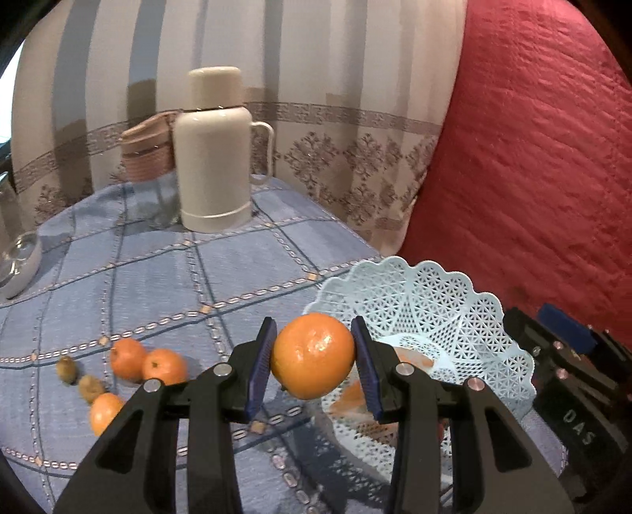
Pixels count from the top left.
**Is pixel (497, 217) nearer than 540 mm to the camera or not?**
No.

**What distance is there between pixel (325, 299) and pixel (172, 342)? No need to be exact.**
151 mm.

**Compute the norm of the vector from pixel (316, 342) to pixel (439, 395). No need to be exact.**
53 mm.

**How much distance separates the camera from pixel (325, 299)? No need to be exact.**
200 mm.

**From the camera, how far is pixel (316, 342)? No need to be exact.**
97 mm.

